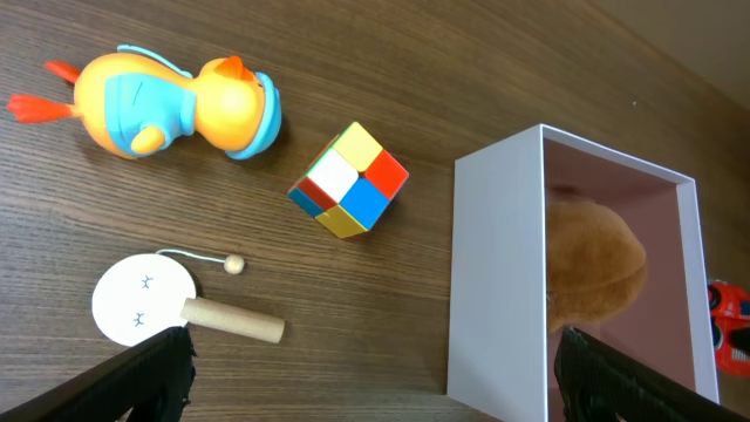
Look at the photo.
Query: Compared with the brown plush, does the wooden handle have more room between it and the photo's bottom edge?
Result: No
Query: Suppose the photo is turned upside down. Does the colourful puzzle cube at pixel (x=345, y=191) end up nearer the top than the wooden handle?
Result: No
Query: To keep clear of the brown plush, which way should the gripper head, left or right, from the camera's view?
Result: Left
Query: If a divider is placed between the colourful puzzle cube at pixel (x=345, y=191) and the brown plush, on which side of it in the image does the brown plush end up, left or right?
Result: Right
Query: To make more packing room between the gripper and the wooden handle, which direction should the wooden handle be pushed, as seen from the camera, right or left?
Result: Left
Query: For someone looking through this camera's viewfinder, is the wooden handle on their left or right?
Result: Left
